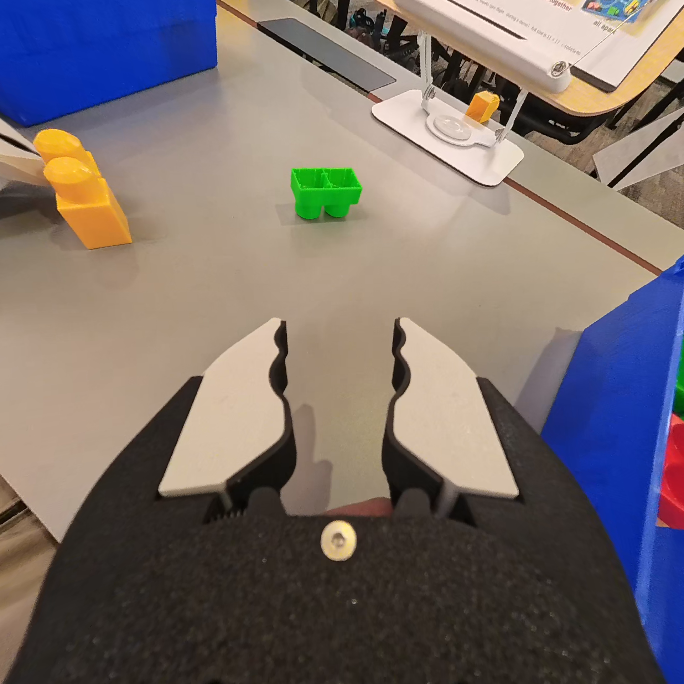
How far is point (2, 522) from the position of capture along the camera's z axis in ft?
0.61

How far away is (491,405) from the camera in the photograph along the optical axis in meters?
0.08

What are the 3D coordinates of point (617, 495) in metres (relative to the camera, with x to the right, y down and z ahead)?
(0.126, 0.070, 0.131)

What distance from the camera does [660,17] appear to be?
0.838 ft

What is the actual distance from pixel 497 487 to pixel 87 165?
0.985ft

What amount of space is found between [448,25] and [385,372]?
1.237 feet

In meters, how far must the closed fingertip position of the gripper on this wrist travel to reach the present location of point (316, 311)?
0.11

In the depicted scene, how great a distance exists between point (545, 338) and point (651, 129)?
213.5 centimetres

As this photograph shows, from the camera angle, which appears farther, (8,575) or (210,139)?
(210,139)

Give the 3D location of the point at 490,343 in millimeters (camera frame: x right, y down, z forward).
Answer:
(141, 2, 272)

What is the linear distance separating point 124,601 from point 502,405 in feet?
0.29

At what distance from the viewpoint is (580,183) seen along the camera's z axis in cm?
47.0

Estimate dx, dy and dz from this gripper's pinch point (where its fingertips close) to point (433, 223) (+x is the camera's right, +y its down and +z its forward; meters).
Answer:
(0.110, -0.133, 0.199)

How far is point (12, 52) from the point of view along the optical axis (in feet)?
0.80

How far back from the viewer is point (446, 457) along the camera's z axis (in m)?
0.07

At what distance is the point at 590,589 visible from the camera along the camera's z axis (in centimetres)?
4.7

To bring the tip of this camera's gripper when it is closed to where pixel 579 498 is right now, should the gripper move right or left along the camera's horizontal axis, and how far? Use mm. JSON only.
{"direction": "right", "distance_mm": 50}

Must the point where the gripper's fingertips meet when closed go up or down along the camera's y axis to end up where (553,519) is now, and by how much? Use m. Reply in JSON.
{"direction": "down", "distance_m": 0.044}

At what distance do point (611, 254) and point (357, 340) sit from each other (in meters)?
0.40

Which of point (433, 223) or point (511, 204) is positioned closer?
point (433, 223)

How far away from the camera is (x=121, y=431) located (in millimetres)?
178

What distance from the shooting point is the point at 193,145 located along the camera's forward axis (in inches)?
12.65

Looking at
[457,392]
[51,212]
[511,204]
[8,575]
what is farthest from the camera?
[511,204]

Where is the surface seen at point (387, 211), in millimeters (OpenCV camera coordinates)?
(53, -153, 336)

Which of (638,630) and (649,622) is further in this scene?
(649,622)

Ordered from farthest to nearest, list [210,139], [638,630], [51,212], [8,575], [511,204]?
[511,204], [210,139], [51,212], [8,575], [638,630]

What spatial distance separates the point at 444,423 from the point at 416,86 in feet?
2.22
